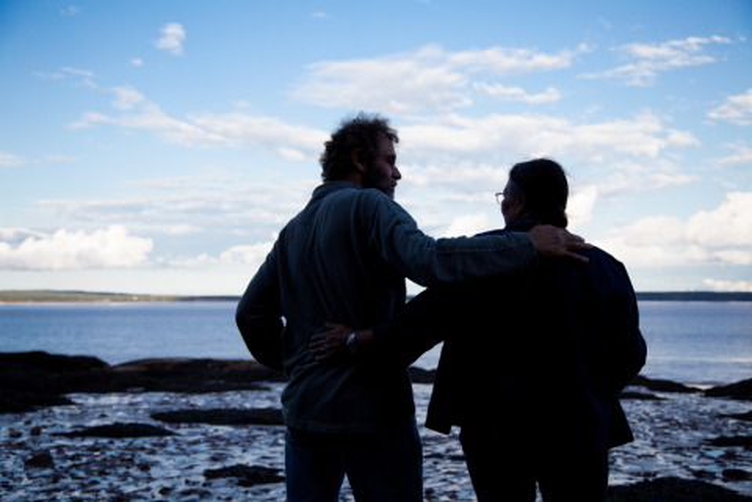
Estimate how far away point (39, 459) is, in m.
8.125
